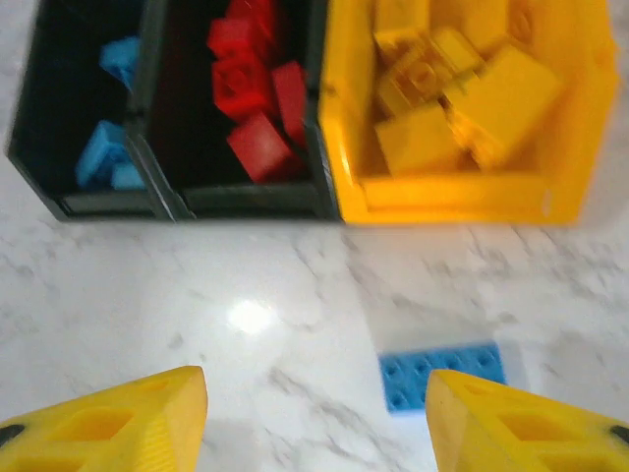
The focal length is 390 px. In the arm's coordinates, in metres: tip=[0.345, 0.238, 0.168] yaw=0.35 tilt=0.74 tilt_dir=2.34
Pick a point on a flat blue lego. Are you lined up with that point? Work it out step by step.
Flat blue lego: at (413, 378)
Spot straight below the gripper: (401, 357)
Error right in the picture ≈ 0.006 m
Error up in the picture ≈ -0.011 m
Picture right, in the arm's axes = (cos(yaw), sin(yaw)) = (cos(0.35), sin(0.35)) = (0.939, 0.343)
Picture up, in the arm's axes = (-sin(yaw), cos(yaw)) = (-0.343, 0.939)
Move = error right * picture right + error up * picture up = 0.006 * (0.939, 0.343) + (-0.011) * (-0.343, 0.939) = (0.009, -0.008) m
Goal = tip + move = (0.345, 0.238) + (0.009, -0.008) = (0.354, 0.230) m
Length of the move = sqrt(0.009^2 + (-0.008)^2) = 0.012 m
Lined up (within 0.02 m)? 0.012 < 0.02, so yes
